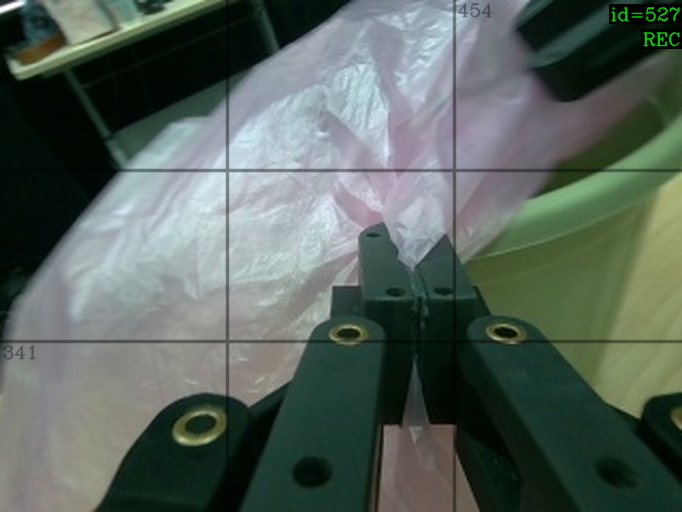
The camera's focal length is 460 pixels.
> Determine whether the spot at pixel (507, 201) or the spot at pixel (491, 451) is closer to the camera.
Looks like the spot at pixel (491, 451).
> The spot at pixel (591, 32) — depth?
The camera is 13.5 cm from the spot at pixel (591, 32).
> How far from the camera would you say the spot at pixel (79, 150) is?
I'd say 167.9 cm.
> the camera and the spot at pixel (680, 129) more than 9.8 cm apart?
yes
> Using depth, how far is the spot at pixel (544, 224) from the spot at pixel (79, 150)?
About 187.6 cm.
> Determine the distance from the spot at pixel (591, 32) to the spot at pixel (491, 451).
Close to 12.8 cm.
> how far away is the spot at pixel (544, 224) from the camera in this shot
Around 12.3 cm.
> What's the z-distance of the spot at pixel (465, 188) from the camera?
Looks like 12.6 cm.
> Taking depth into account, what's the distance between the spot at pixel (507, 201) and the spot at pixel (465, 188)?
Somewhere around 1.3 cm.
